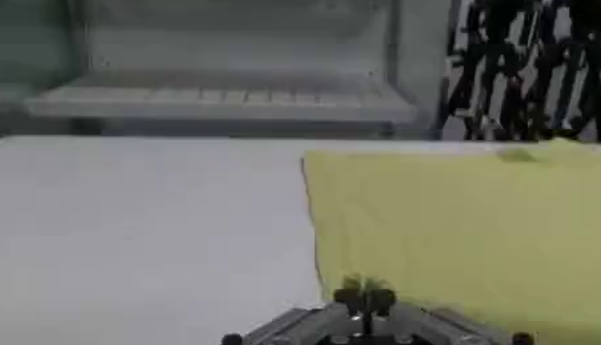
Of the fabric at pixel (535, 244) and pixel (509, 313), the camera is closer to pixel (509, 313).
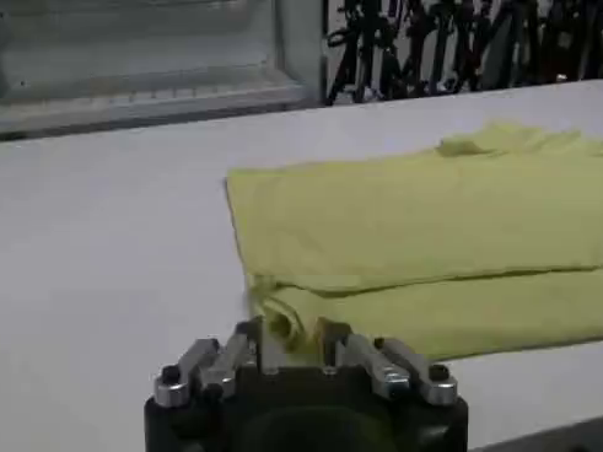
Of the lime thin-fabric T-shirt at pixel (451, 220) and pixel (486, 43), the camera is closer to the lime thin-fabric T-shirt at pixel (451, 220).
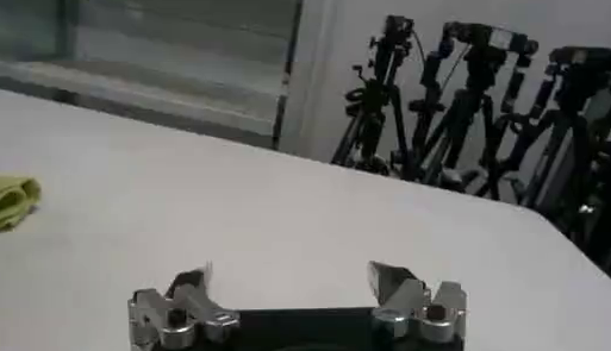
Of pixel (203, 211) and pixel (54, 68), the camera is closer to pixel (203, 211).
